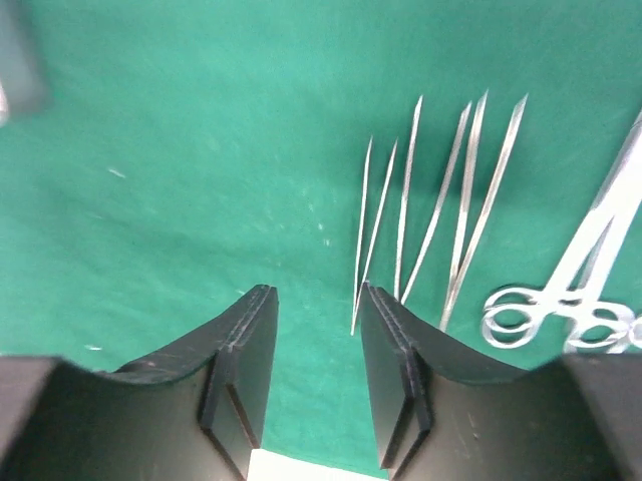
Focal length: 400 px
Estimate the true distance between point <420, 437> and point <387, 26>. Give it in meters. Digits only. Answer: 0.156
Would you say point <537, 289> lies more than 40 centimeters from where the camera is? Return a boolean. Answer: false
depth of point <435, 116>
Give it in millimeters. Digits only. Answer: 176
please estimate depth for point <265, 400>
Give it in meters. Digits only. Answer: 0.123
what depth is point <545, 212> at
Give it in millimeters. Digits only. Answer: 188
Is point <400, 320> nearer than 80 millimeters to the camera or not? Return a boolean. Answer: false
